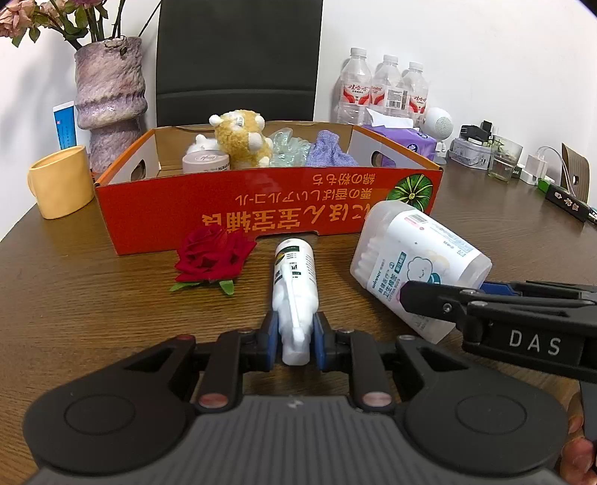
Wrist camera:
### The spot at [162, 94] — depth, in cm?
34.7

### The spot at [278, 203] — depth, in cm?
23.2

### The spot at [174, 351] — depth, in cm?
8.1

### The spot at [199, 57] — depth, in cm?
33.4

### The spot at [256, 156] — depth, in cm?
32.3

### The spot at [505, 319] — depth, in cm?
7.4

